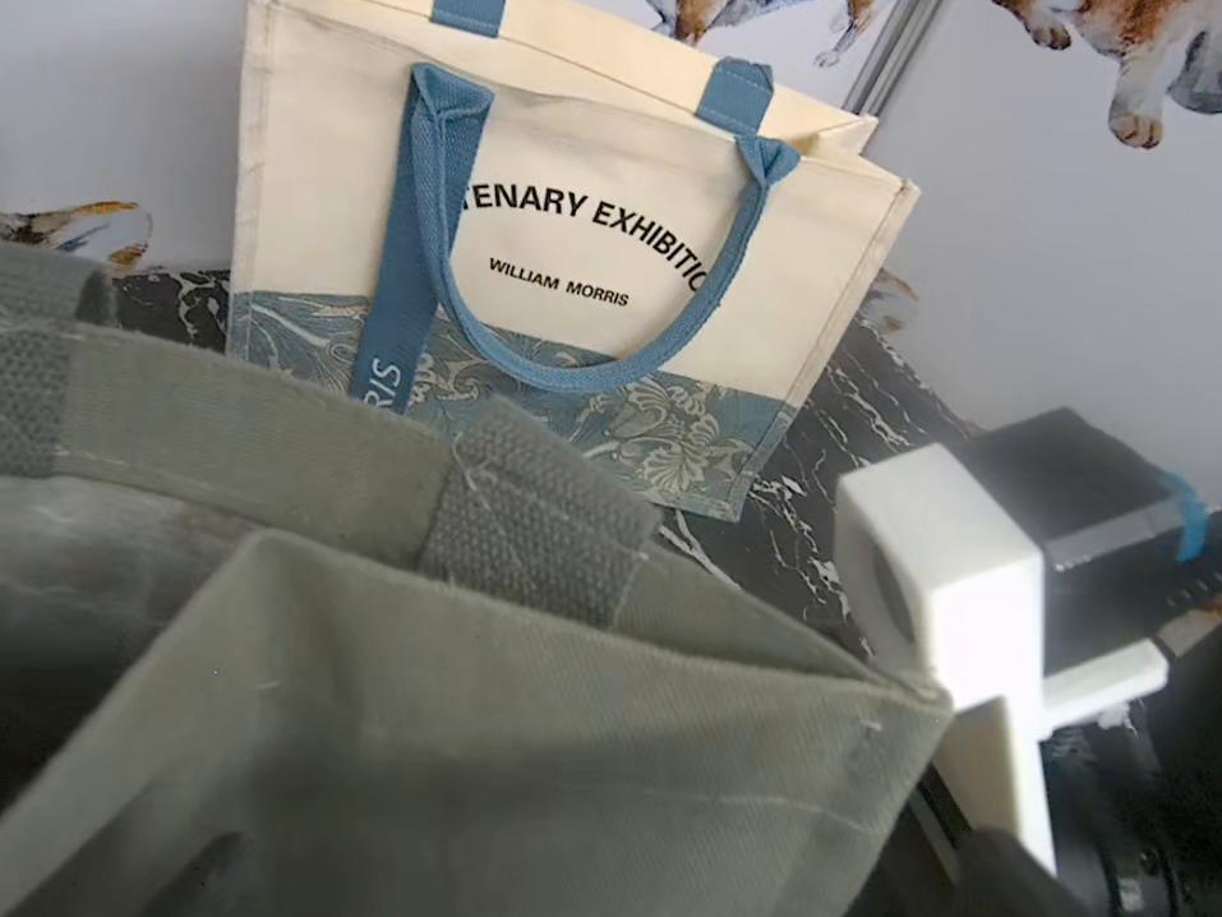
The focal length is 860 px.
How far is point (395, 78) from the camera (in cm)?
38.5
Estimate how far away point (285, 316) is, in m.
0.457
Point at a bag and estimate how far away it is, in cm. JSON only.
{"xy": [503, 159], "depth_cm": 42.3}
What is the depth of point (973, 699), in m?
0.126
